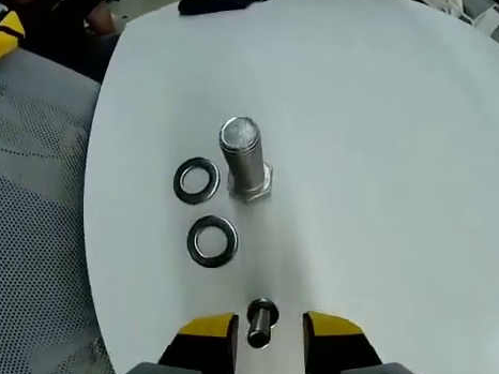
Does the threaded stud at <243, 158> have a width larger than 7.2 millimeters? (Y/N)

Y

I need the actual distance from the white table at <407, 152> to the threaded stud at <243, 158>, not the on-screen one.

150 millimeters

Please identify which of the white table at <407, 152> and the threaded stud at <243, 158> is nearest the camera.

The threaded stud

